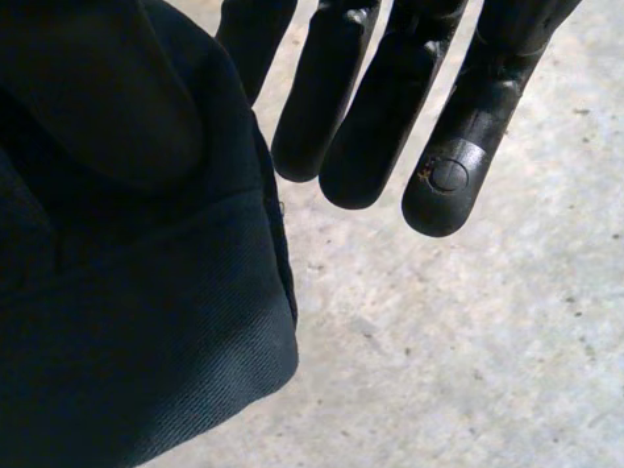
Measured from the camera, the spot at pixel [345, 425] is 0.779 m away.
The picture puts the spot at pixel [537, 78] at a depth of 0.932 m.
A string stretched from the spot at pixel [531, 174] to the spot at pixel [378, 248] would measure 0.291 m.
